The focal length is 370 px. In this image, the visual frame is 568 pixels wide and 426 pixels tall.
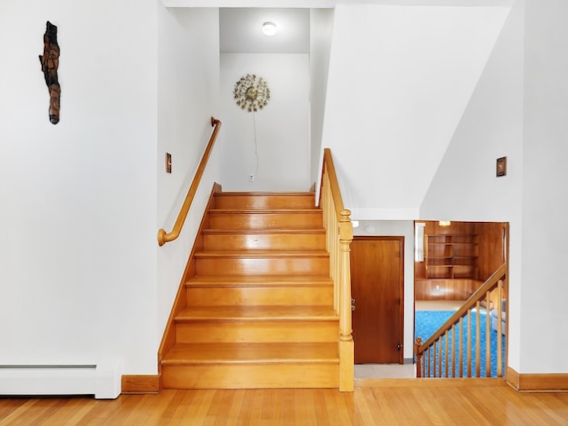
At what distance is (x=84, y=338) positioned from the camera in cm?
221

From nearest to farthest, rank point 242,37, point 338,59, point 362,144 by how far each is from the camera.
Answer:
point 338,59, point 362,144, point 242,37

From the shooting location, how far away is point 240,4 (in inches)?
88.7

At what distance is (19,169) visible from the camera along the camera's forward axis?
2.19m

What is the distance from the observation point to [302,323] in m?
2.52

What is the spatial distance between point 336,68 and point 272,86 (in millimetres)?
3022

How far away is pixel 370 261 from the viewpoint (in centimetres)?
522

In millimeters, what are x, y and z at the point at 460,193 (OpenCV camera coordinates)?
(1389, -153, 2906)

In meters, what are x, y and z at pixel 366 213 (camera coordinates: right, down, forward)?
(0.80, 0.00, 3.55)

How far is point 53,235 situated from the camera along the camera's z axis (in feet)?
7.20

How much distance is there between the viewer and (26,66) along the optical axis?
217cm

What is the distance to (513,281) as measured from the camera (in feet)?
7.49

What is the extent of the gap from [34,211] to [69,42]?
3.36 feet

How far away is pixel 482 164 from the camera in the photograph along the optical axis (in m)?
2.60

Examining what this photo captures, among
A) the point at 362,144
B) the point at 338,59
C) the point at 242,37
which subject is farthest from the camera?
the point at 242,37

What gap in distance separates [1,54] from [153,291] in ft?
5.46

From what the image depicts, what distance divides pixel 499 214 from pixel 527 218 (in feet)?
0.69

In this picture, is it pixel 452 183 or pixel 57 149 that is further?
pixel 452 183

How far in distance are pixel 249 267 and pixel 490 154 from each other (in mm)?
1960

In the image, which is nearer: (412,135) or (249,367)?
(249,367)

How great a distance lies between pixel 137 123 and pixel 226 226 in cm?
155

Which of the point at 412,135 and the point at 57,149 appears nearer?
the point at 57,149

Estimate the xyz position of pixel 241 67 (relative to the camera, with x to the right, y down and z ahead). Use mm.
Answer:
(-634, -2159, 5443)
